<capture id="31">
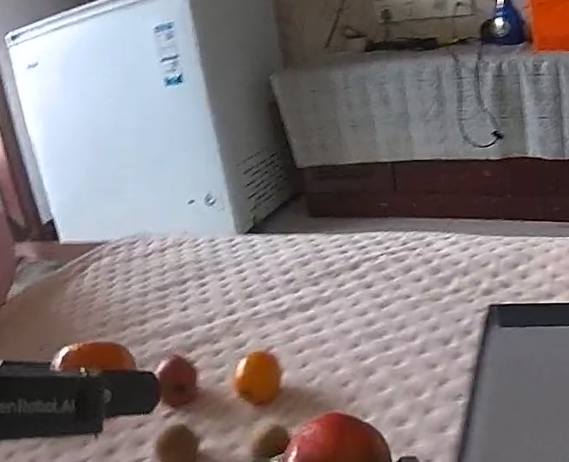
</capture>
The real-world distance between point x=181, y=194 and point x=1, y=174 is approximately 0.89 meters.
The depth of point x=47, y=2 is 2.47 meters.
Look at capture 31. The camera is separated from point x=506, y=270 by 0.50 meters.
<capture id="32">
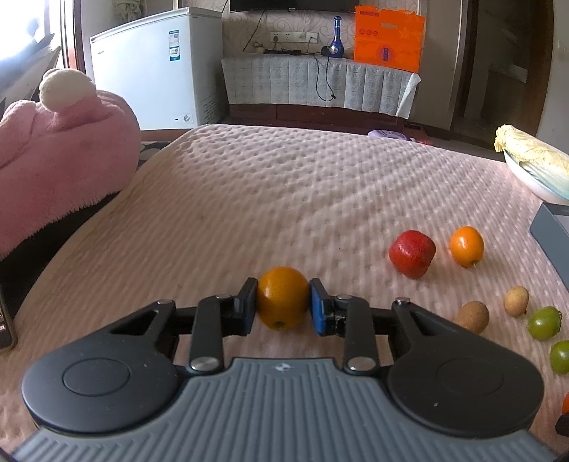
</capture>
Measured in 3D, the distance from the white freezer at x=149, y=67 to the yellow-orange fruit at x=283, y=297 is 1.73 meters.
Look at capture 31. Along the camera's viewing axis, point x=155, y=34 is 1.88 meters out.
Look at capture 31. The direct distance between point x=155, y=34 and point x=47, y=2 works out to 0.93 meters.
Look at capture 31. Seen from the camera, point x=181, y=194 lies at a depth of 2.08 meters.
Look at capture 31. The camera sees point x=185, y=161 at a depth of 2.02 meters.
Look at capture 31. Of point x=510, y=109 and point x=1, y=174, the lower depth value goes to point x=510, y=109.
